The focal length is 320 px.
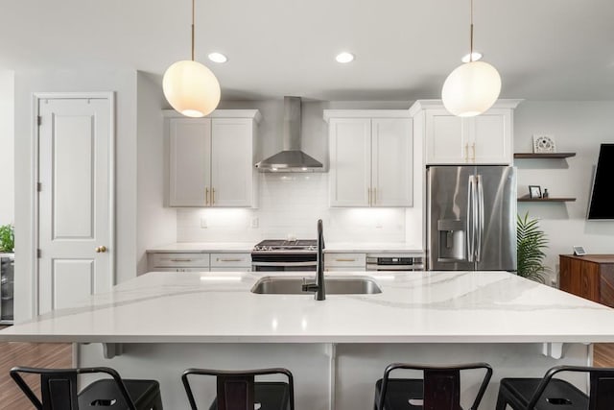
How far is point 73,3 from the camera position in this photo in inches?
81.7

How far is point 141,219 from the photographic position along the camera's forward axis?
10.3 ft

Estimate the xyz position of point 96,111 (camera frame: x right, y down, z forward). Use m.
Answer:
(-1.98, -0.88, 3.05)

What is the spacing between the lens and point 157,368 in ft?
4.76

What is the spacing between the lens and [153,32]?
2.38m

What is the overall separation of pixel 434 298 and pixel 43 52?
3516 mm

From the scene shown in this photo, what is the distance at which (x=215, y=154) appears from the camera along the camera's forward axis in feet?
11.8

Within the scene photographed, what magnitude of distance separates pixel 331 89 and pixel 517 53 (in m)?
1.70

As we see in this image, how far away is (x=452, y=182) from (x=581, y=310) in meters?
1.90

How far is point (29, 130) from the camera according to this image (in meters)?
3.07

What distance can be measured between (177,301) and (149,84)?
2.62 m

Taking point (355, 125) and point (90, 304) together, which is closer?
point (90, 304)

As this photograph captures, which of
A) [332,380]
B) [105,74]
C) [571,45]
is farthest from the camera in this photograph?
[105,74]

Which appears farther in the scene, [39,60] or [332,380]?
[39,60]

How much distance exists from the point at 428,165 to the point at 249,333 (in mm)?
2763

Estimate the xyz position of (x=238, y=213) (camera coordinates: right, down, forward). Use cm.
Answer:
(-83, 10, 392)

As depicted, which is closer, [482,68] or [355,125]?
[482,68]

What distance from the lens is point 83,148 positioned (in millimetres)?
3064

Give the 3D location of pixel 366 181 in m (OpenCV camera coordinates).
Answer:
(0.66, -0.25, 3.59)

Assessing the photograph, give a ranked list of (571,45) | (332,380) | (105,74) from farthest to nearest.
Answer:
(105,74) → (571,45) → (332,380)

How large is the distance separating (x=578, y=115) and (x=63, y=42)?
5311mm

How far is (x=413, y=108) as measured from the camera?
3.44 metres

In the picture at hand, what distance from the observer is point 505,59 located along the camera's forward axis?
278cm
